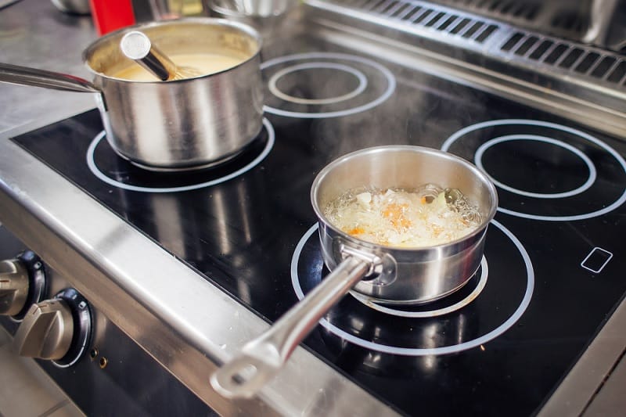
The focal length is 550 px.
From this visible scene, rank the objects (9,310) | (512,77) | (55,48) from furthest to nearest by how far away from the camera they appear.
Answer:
(55,48) → (512,77) → (9,310)

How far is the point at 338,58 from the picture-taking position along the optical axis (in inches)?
41.3

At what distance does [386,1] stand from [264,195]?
24.1 inches

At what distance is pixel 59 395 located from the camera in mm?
708

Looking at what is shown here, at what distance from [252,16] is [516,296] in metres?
0.79

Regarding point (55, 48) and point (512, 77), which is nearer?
point (512, 77)

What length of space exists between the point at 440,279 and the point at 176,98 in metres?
0.38

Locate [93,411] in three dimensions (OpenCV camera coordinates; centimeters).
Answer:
(-25, 23, 64)

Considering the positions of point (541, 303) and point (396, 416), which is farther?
point (541, 303)

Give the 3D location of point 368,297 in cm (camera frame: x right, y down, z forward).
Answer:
(5, 8, 52)

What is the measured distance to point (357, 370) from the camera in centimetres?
47

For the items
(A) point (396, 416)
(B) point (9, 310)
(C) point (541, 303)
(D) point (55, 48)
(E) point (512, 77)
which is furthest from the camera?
(D) point (55, 48)

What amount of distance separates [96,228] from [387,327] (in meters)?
0.35

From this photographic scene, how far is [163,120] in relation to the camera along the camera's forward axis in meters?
0.68

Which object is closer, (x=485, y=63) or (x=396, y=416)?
(x=396, y=416)

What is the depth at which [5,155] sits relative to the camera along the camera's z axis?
2.54ft

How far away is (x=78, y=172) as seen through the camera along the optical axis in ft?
2.44

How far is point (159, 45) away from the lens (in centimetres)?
86

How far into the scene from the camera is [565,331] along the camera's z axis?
1.66ft

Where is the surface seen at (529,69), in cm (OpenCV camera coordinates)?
(35, -22, 89)

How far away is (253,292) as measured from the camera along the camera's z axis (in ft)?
1.80

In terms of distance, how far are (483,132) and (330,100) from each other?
255 millimetres

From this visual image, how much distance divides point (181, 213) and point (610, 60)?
71 centimetres
